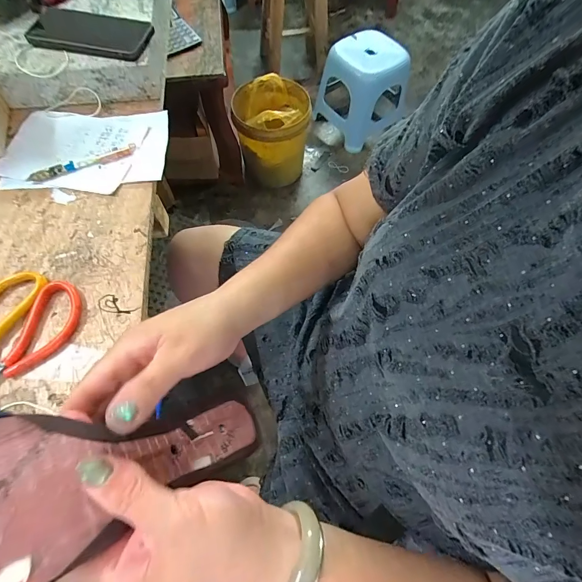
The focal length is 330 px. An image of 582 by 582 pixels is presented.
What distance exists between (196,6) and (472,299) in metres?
1.433

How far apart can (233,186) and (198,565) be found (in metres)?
1.277

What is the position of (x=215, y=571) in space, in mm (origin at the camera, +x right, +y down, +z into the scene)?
(-40, 148, 176)

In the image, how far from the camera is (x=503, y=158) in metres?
0.190

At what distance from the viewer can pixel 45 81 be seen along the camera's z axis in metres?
0.463

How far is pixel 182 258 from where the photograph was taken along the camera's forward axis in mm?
584

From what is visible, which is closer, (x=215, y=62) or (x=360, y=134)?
(x=215, y=62)

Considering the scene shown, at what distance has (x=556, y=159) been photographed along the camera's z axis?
0.173m

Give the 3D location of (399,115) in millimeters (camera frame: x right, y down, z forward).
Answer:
(467, -761, 1439)

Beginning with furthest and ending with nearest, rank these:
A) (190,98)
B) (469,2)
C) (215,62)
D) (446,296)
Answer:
1. (469,2)
2. (190,98)
3. (215,62)
4. (446,296)

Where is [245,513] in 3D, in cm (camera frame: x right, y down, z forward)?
(-2.7, 13.2, 19.8)

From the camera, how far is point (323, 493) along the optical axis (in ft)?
1.361

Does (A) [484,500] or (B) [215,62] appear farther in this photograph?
(B) [215,62]

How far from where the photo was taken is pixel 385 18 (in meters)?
1.846

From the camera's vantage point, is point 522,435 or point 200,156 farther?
point 200,156

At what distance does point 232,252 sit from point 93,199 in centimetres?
20.5

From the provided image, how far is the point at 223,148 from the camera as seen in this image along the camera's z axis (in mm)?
1294

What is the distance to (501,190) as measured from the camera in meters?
0.195

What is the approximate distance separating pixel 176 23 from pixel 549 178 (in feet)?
3.611

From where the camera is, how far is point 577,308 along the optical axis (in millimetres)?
163

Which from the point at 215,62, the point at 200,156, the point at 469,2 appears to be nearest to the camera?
the point at 215,62

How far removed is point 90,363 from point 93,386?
0.151 meters

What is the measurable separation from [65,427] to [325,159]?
139.9 cm
